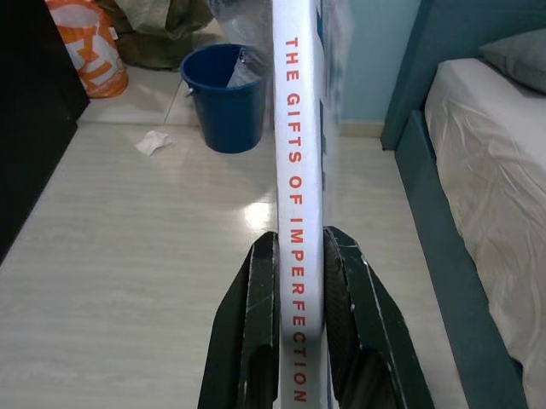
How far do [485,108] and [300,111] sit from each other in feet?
2.729

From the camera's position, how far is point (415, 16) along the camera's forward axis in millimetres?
973

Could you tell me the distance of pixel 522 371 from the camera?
581 mm

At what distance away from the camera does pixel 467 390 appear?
0.743 metres

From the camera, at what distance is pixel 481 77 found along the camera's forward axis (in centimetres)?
85.3

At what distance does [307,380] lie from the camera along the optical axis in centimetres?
9.2

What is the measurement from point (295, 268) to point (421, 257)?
3.225 feet

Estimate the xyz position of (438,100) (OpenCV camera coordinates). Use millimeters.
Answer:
(438, -289, 954)

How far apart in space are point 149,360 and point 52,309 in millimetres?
290

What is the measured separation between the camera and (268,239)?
0.093 m

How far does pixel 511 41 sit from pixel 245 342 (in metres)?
1.071

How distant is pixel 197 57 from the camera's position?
114.1 cm

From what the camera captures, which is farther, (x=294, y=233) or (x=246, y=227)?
(x=246, y=227)

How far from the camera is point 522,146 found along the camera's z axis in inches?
25.47

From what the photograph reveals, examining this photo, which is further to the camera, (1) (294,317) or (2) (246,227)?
(2) (246,227)

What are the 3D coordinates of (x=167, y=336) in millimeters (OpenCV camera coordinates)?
(-252, 302, 809)

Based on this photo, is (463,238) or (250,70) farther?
(250,70)

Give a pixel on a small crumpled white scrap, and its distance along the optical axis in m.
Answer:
[153, 141], 1.252 m
